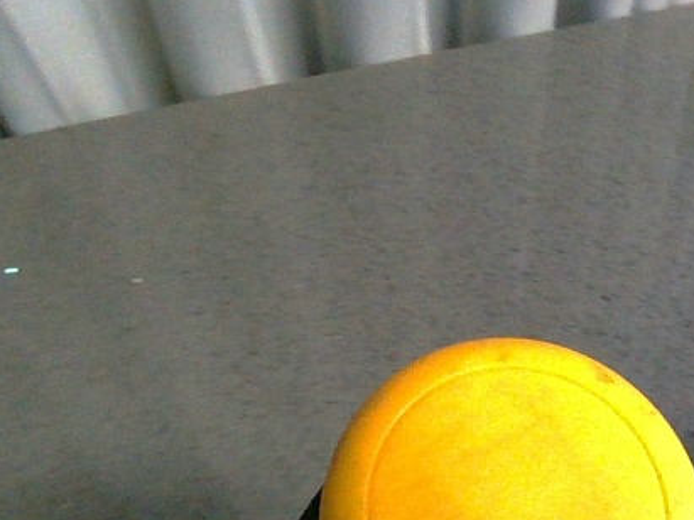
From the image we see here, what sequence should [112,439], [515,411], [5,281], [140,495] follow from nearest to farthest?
[515,411]
[140,495]
[112,439]
[5,281]

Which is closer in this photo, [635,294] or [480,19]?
[635,294]

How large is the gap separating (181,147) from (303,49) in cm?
13.5

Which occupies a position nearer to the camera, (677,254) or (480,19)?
(677,254)

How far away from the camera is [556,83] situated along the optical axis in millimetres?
566

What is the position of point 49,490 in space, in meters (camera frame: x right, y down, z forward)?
(-0.140, 0.110, 0.328)

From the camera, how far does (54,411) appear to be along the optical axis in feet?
1.20

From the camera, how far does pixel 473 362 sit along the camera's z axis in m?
0.07

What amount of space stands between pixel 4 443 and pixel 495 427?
1.149 ft

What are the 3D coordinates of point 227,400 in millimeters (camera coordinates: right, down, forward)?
(-62, 74, 355)

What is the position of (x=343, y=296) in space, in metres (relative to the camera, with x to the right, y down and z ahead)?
(-0.001, 0.022, 0.403)

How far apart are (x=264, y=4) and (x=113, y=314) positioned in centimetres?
27.5

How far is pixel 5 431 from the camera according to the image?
359 millimetres

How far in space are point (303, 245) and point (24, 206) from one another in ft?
0.73

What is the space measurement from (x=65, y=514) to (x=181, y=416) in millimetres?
68

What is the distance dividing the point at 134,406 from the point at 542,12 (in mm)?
463

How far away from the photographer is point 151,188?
0.52 m

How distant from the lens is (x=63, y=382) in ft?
1.25

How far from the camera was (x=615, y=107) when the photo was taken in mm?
528

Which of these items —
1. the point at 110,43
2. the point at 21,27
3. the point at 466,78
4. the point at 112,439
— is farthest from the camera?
the point at 466,78

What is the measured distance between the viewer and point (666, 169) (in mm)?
457

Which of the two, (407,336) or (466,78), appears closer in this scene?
(407,336)

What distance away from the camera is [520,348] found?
0.07 meters
